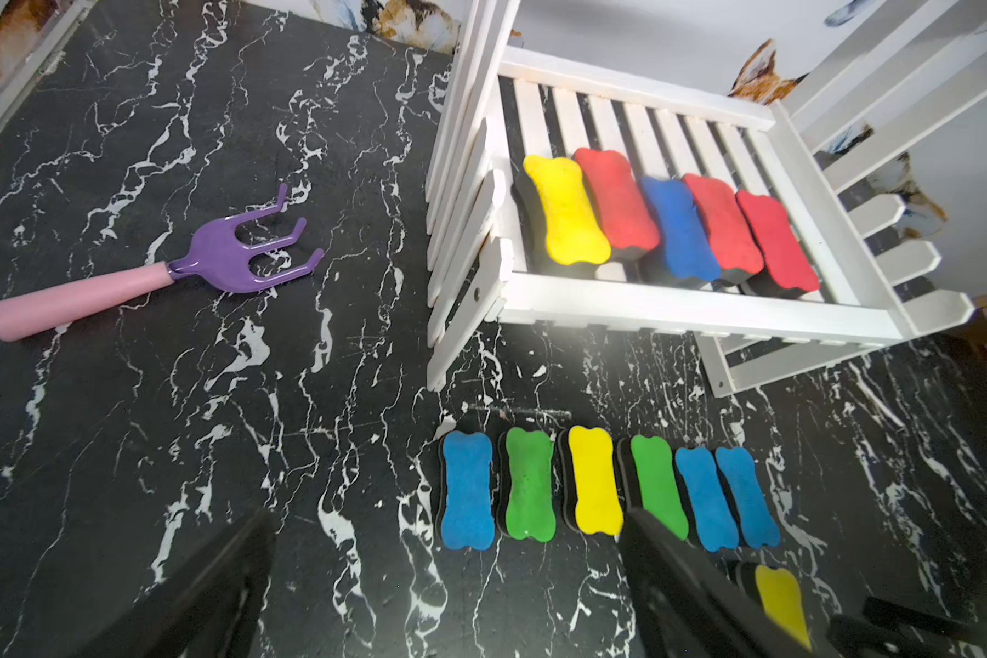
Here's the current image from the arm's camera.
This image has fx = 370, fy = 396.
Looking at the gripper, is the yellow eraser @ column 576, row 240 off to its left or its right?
right
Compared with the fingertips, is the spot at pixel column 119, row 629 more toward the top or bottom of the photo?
Bottom
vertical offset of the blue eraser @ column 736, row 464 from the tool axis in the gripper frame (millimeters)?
155 down
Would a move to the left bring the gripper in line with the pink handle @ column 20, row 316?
Yes
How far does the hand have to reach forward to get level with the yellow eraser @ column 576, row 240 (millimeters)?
126
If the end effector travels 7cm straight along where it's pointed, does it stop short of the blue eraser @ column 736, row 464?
Yes
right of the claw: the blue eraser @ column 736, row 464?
Yes
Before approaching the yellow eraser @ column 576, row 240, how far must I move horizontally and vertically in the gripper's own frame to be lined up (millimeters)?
66 to the right and 37 up
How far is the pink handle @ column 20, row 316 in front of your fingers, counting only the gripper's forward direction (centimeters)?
15.3
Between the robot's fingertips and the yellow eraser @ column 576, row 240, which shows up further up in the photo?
The yellow eraser @ column 576, row 240
